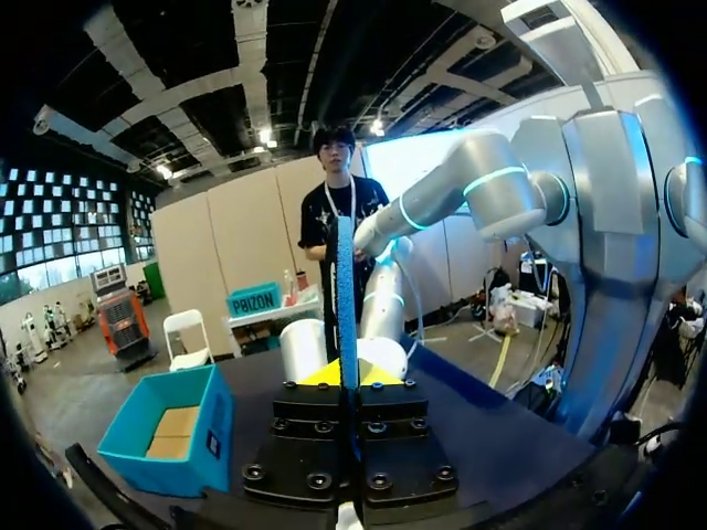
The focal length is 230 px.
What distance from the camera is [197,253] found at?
1.957 m

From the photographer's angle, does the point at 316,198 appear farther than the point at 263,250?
No

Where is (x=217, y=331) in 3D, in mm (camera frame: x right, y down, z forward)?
(-1409, 643, 2101)

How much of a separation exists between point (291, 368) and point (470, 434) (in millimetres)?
383

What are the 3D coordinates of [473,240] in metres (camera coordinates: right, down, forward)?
(1.459, -0.364, 2.517)

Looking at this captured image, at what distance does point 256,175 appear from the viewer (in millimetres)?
1944

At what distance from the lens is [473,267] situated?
2.584 m

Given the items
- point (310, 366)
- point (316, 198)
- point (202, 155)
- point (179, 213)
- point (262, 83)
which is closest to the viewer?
point (310, 366)

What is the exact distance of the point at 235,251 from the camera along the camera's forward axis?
2028mm

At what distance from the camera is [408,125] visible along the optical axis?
4908 mm

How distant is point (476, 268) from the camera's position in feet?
8.532

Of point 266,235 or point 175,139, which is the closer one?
point 266,235

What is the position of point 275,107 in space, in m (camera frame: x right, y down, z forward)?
(-1.679, -3.604, 4.052)

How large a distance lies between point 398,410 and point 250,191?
226.3 centimetres

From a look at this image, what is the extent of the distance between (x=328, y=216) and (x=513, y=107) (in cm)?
288.9

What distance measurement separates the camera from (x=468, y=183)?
0.322 metres

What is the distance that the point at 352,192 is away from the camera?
1077 mm

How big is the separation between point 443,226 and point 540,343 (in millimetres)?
1587

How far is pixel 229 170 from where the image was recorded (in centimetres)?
545.4

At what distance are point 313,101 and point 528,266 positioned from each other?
507.0cm

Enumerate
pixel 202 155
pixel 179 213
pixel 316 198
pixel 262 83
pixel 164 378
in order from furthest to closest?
1. pixel 202 155
2. pixel 262 83
3. pixel 179 213
4. pixel 316 198
5. pixel 164 378

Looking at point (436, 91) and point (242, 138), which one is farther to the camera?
point (242, 138)

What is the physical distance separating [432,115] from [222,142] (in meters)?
5.259
